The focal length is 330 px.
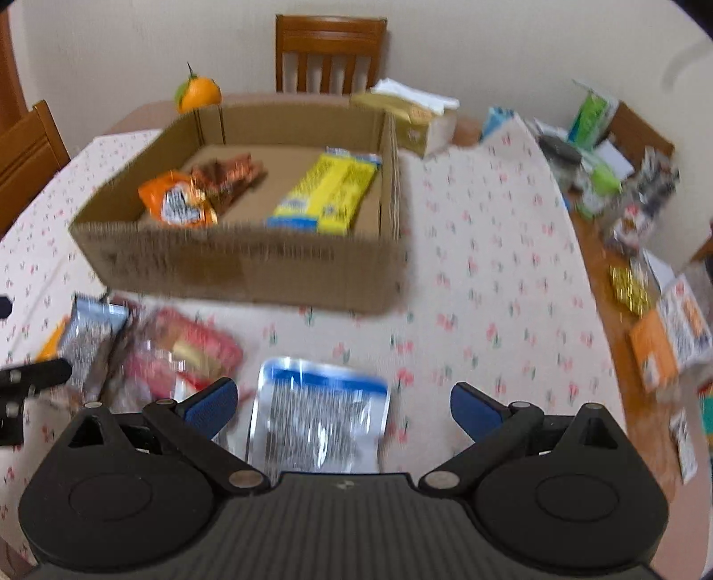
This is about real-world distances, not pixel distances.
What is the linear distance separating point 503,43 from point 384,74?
0.48 m

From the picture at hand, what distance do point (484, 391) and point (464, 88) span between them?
1.23 meters

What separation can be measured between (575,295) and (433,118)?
0.914ft

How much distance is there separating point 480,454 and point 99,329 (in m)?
0.23

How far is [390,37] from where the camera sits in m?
0.88

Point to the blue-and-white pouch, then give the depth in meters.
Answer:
(318, 415), 0.177 meters

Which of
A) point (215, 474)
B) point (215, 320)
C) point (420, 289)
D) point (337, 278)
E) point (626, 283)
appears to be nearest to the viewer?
point (215, 474)

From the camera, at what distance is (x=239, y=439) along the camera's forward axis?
0.593ft

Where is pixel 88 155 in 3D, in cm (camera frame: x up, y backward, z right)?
(26.3, -40.3, -45.2)

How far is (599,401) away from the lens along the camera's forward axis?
217 mm

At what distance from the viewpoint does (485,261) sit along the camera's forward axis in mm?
300

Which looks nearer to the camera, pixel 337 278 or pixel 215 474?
pixel 215 474

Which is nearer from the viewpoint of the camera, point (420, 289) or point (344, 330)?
point (344, 330)

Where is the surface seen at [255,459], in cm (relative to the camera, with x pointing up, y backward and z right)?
(-8.5, -16.6, -5.1)

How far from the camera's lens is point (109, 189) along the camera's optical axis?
8.92 inches

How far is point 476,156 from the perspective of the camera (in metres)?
0.43

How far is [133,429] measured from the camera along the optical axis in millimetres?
75

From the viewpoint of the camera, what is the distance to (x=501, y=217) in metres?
0.35
